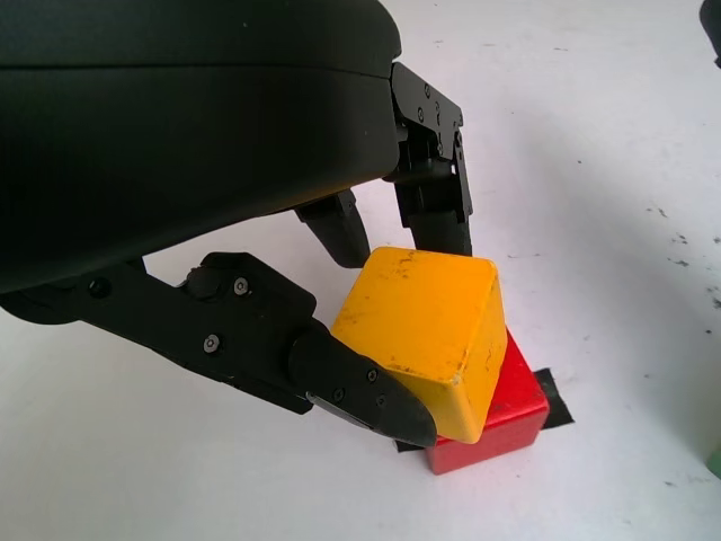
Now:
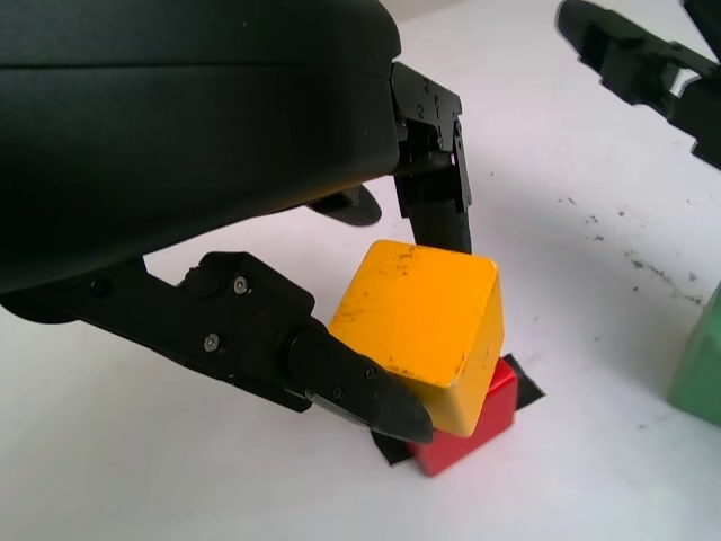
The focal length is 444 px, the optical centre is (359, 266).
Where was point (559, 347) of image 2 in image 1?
[602, 374]
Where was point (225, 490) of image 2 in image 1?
[238, 431]
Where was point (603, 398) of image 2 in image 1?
[635, 440]
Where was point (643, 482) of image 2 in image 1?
[654, 539]
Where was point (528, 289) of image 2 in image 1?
[586, 303]
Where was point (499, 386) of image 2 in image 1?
[526, 413]
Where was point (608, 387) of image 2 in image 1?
[645, 430]
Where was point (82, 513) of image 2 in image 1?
[111, 416]
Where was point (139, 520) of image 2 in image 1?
[158, 436]
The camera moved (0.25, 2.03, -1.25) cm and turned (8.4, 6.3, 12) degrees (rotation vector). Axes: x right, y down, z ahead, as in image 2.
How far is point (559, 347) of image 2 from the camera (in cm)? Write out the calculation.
In image 1: (602, 374)
Lens distortion: small
With the camera's turn undone = (602, 374) rotated by (-8.4, -6.3, -12) degrees = (573, 389)
Disparity in y = 389 - 347 = 42 px
Pixels from centre = 389 - 266 = 123 px
Depth = (focal length · move down - pixels from centre · move ahead) / disparity = (444 · 2.03 - 123 · (-1.25)) / 42 = (901.32 - (-153.75)) / 42 = 1055.07 / 42 = 25.1 cm
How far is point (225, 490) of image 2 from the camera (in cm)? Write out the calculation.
In image 1: (238, 431)
Lens distortion: small
With the camera's turn undone = (238, 431) rotated by (-8.4, -6.3, -12) degrees = (222, 547)
Disparity in y = 547 - 490 = 57 px
Pixels from centre = 547 - 266 = 281 px
Depth = (focal length · move down - pixels from centre · move ahead) / disparity = (444 · 2.03 - 281 · (-1.25)) / 57 = (901.32 - (-351.25)) / 57 = 1252.57 / 57 = 22.0 cm
